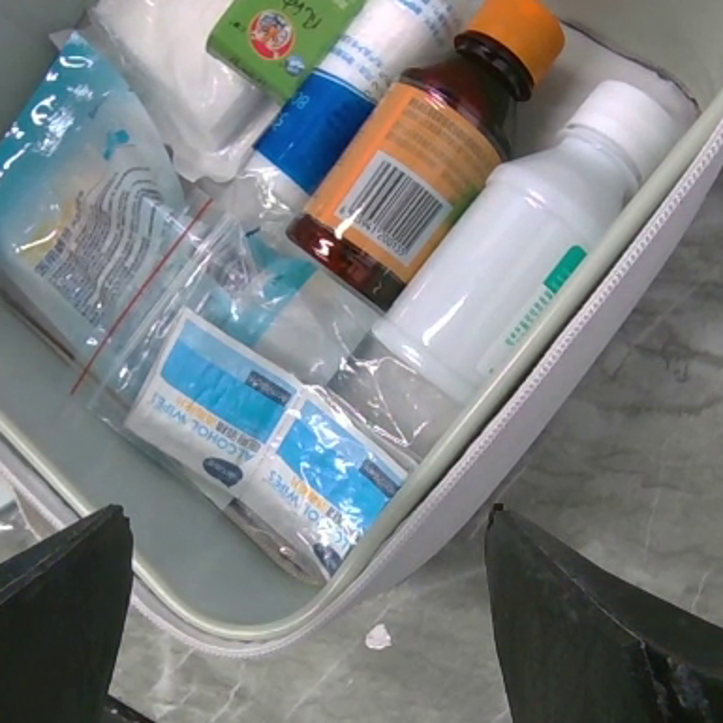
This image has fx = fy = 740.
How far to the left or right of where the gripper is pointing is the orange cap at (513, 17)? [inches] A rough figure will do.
2 to the right
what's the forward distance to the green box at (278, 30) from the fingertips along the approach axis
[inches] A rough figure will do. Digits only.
7
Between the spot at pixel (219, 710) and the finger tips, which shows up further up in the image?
the finger tips
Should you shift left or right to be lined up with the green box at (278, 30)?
left
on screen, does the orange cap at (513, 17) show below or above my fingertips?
above
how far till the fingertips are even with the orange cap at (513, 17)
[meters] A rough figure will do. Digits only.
0.15
